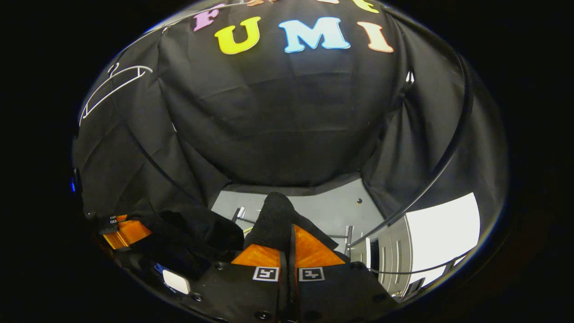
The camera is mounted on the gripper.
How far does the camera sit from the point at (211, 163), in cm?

96.0

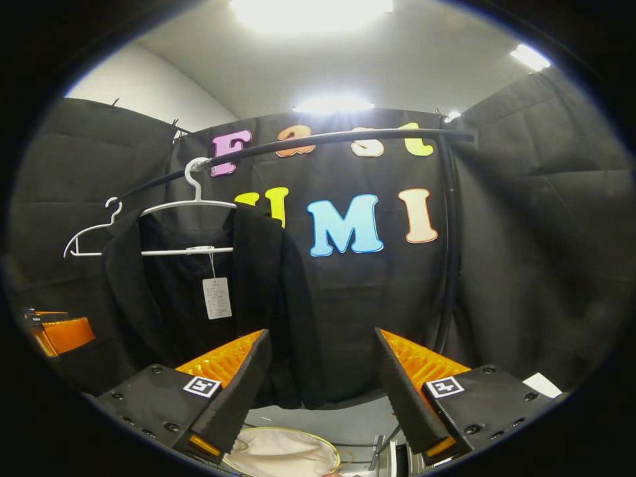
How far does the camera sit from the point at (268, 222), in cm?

38.5

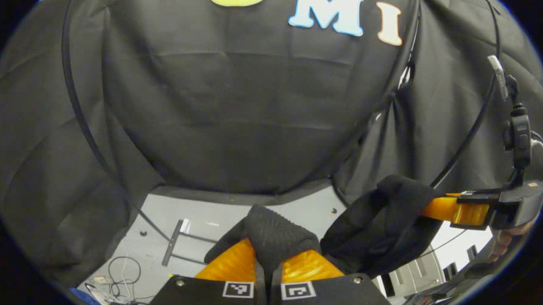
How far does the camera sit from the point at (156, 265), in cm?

61.5

